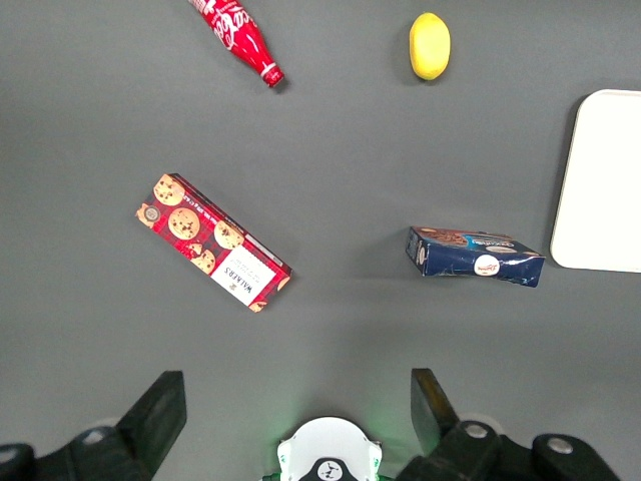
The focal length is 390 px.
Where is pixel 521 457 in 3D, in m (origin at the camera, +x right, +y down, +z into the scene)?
(0.051, 0.055, 0.100)

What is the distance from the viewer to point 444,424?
111 millimetres

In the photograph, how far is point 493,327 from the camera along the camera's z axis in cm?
57.2

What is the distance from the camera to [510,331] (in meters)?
0.574

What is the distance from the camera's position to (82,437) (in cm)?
10.5

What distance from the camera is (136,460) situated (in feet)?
0.308

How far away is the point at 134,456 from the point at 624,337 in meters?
0.710

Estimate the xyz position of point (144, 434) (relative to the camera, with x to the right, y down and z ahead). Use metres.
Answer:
(-0.053, 0.056, 0.115)

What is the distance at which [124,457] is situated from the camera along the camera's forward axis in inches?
3.61

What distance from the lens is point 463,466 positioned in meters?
0.086

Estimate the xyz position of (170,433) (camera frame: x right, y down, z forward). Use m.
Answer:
(-0.053, 0.066, 0.135)

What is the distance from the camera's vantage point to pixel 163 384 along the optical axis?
0.136 m

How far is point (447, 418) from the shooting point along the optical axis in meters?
0.112
